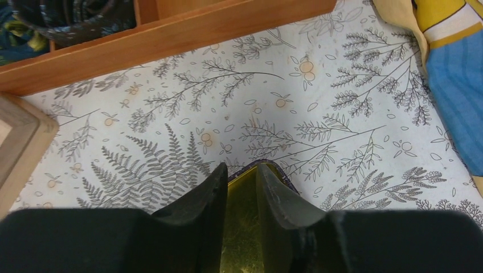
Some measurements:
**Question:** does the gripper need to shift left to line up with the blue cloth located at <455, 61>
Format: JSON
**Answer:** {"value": false}

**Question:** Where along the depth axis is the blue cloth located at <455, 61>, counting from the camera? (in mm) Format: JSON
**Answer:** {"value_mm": 197}

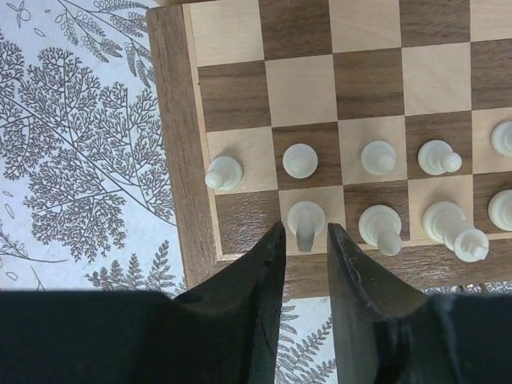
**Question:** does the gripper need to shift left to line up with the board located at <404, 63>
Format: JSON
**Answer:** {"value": false}

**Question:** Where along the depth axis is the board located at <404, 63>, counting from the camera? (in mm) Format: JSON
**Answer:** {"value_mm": 163}

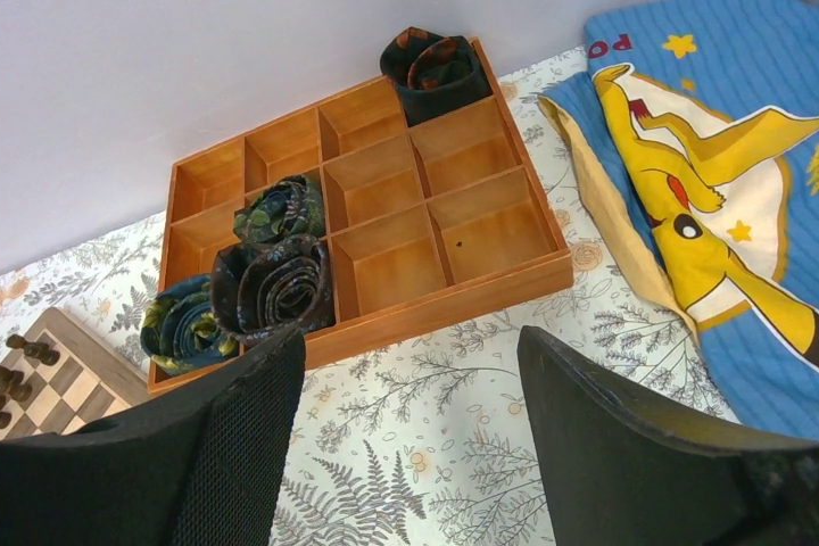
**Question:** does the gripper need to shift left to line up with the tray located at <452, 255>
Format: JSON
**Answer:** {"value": false}

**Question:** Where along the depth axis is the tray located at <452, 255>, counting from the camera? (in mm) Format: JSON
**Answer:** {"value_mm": 414}

